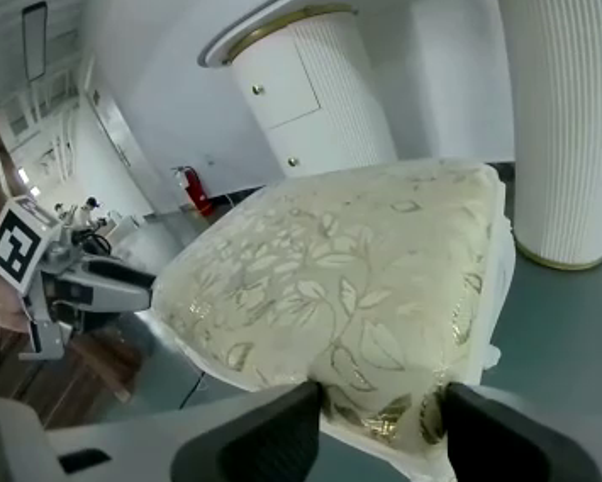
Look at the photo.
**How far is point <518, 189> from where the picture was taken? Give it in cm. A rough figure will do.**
47

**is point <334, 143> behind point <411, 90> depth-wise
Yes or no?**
No

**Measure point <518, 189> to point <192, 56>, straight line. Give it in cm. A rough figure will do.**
180

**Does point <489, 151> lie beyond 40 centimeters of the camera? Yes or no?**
Yes

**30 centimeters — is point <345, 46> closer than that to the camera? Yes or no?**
No

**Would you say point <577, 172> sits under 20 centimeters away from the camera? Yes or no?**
No

